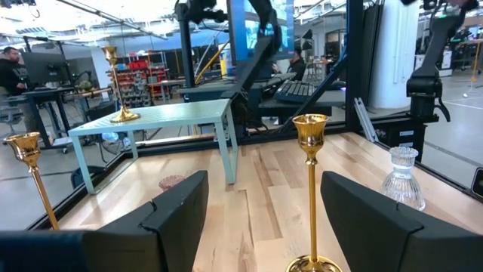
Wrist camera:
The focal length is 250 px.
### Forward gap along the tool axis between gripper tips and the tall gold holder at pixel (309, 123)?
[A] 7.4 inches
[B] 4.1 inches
B

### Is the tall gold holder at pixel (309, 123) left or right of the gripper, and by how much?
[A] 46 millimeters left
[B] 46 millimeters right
B

